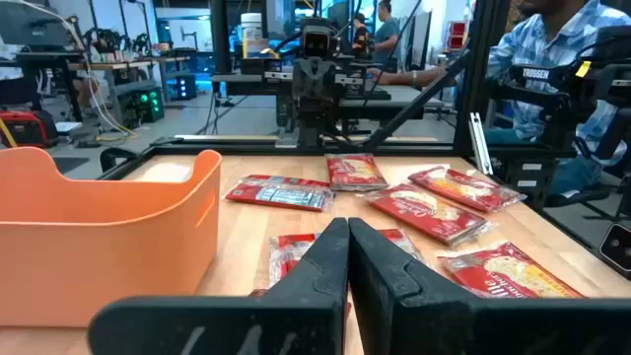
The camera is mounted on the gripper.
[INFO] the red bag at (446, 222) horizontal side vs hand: right
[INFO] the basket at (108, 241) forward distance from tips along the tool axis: 10 cm
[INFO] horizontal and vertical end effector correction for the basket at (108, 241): 16 cm to the left and 6 cm down
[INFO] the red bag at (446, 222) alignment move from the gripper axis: 17 cm to the right and 15 cm down
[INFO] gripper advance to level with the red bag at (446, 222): 30 cm
